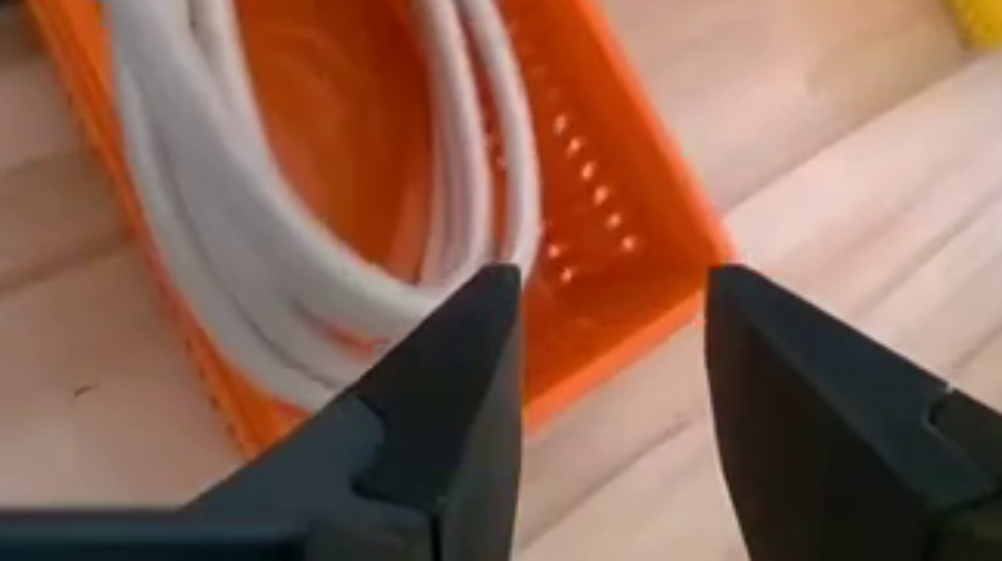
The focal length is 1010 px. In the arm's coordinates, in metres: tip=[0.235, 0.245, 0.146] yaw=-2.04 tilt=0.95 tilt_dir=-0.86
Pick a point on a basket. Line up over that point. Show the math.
Basket: pixel (584, 165)
Going straight down, the gripper lands at: (256, 512)
Error right in the picture ≈ 0.059 m
Error up in the picture ≈ 0.082 m
Picture right, in the arm's axes = (cos(yaw), sin(yaw)) = (cos(-2.04), sin(-2.04)) = (-0.452, -0.892)
Picture up, in the arm's axes = (-sin(yaw), cos(yaw)) = (0.892, -0.452)
Move = error right × picture right + error up × picture up = 0.059 × (-0.452, -0.892) + 0.082 × (0.892, -0.452) = (0.046, -0.090) m
Target = tip + move = (0.235, 0.245) + (0.046, -0.090) = (0.281, 0.155) m
Distance to move = √(0.046² + (-0.090)²) = 0.101 m
Lined up before the move (within 0.02 m)? 0.101 ≥ 0.02, so no
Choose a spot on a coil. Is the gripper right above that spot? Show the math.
Coil: pixel (305, 10)
Going straight down, the gripper lands at: (256, 512)
Error right in the picture ≈ -0.009 m, ignoring height (the point only appears right of the landing spot because of the viewpoint)
Error up in the picture ≈ 0.126 m
Picture right, in the arm's axes = (cos(yaw), sin(yaw)) = (cos(-2.04), sin(-2.04)) = (-0.452, -0.892)
Picture up, in the arm's axes = (-sin(yaw), cos(yaw)) = (0.892, -0.452)
Move = error right × picture right + error up × picture up = -0.009 × (-0.452, -0.892) + 0.126 × (0.892, -0.452) = (0.116, -0.049) m
Target = tip + move = (0.235, 0.245) + (0.116, -0.049) = (0.351, 0.196) m
Distance to move = √(0.116² + (-0.049)²) = 0.126 m
Lined up (within 0.02 m)? 0.126 ≥ 0.02, so no
